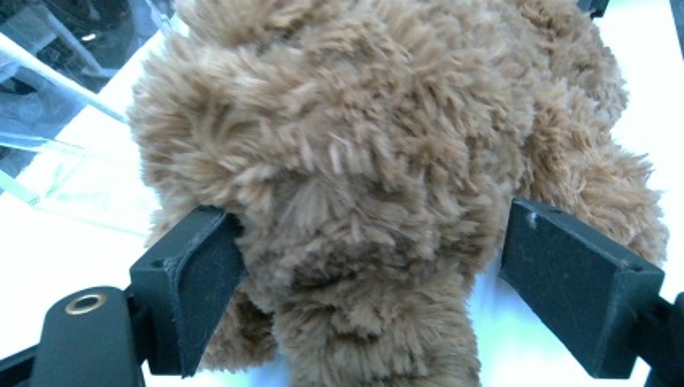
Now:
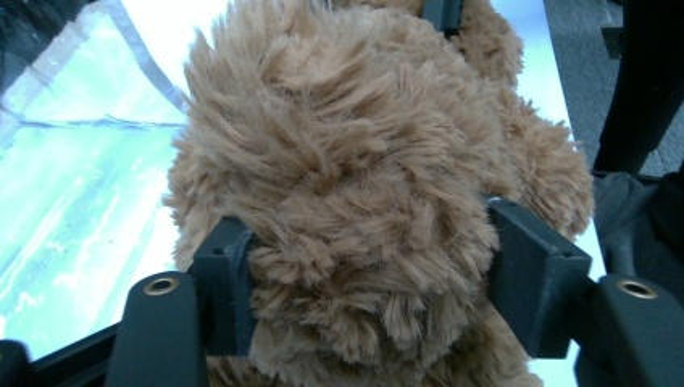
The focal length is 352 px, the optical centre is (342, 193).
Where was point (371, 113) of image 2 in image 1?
out of view
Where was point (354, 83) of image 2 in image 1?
out of view
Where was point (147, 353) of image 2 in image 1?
on the gripper
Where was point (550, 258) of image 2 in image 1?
on the gripper
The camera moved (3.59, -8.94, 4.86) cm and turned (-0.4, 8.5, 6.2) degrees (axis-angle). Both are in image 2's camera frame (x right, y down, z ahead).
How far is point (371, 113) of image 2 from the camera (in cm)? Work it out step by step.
In image 1: out of view, so can't triangulate
Depth: about 7.1 cm
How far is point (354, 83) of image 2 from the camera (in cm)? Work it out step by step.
In image 1: out of view, so can't triangulate
Depth: about 7.2 cm
